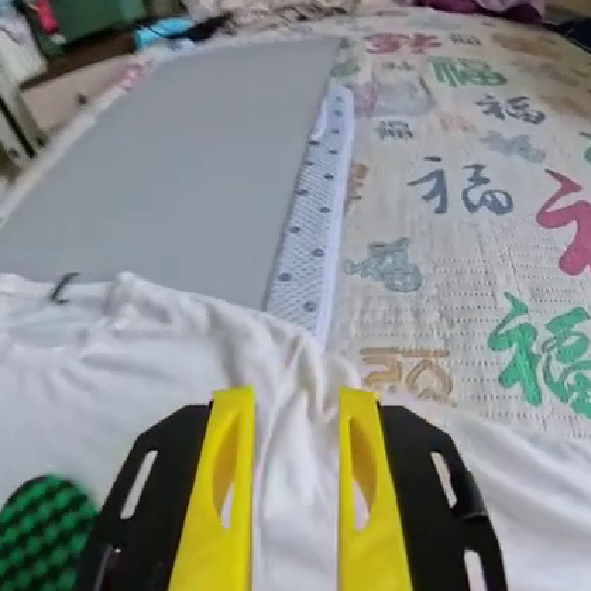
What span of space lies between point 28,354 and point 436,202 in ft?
1.532

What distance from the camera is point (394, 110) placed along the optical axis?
2.032 feet

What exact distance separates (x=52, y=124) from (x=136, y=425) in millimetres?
1635

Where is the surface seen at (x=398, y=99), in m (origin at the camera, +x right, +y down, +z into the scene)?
(0.172, -0.345, 0.651)

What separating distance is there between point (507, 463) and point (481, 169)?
1.243 ft

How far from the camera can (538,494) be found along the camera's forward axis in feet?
0.725

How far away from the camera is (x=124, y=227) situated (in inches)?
18.58

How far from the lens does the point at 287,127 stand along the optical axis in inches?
22.88

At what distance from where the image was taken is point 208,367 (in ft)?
1.040

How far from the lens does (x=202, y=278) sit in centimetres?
38.8

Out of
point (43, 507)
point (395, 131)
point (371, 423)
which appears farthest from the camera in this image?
point (395, 131)

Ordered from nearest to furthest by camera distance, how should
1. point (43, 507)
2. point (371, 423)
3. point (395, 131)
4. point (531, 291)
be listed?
1. point (371, 423)
2. point (43, 507)
3. point (531, 291)
4. point (395, 131)

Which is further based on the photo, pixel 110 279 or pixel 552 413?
pixel 110 279

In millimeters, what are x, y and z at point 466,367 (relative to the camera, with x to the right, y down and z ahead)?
(136, 52, 296)

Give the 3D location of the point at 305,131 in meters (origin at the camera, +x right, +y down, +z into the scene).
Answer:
(0.014, -0.238, 0.565)

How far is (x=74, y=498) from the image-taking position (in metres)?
0.250

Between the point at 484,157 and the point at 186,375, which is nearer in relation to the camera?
the point at 186,375

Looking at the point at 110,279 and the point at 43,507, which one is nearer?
the point at 43,507

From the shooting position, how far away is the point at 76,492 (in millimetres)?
253

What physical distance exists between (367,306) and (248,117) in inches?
16.80

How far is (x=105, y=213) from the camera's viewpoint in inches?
19.87

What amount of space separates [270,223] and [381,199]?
13.1 centimetres

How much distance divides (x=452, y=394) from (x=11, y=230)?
65.6 centimetres
